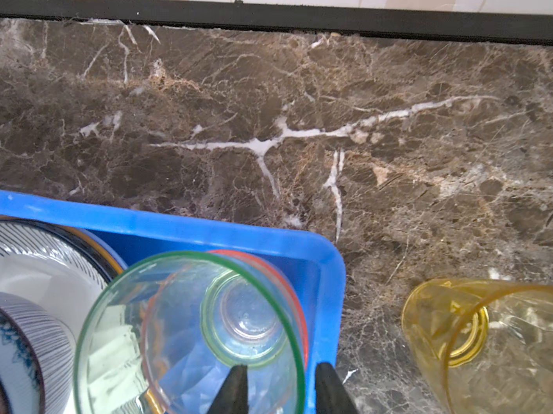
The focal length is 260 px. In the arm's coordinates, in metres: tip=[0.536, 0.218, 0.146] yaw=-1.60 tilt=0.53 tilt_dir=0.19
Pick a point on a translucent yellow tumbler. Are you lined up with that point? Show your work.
Translucent yellow tumbler: pixel (523, 370)
Going straight down, the gripper lands at: (297, 300)
Error right in the image ≈ 0.174 m
Error up in the image ≈ -0.047 m
Image right, in the arm's axes = (cos(yaw), sin(yaw)) = (cos(-1.60), sin(-1.60)) = (-0.029, -1.000)
Image up, in the arm's axes = (-sin(yaw), cos(yaw)) = (1.000, -0.029)
Move = error right × image right + error up × image up = 0.174 × (-0.029, -1.000) + (-0.047) × (1.000, -0.029) = (-0.052, -0.173) m
Goal = tip + move = (0.536, 0.218) + (-0.052, -0.173) = (0.484, 0.045) m
Length of the move = √((-0.052)² + (-0.173)²) = 0.181 m
Lined up (within 0.02 m)? 0.181 ≥ 0.02, so no
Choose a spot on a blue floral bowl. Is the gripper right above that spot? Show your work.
Blue floral bowl: pixel (28, 333)
Going straight down, the gripper lands at: (297, 300)
Error right in the image ≈ -0.147 m
Error up in the image ≈ -0.002 m
Image right, in the arm's axes = (cos(yaw), sin(yaw)) = (cos(-1.60), sin(-1.60)) = (-0.029, -1.000)
Image up, in the arm's axes = (-sin(yaw), cos(yaw)) = (1.000, -0.029)
Move = error right × image right + error up × image up = -0.147 × (-0.029, -1.000) + (-0.002) × (1.000, -0.029) = (0.002, 0.147) m
Goal = tip + move = (0.536, 0.218) + (0.002, 0.147) = (0.538, 0.365) m
Length of the move = √(0.002² + 0.147²) = 0.147 m
Lined up (within 0.02 m)? 0.147 ≥ 0.02, so no
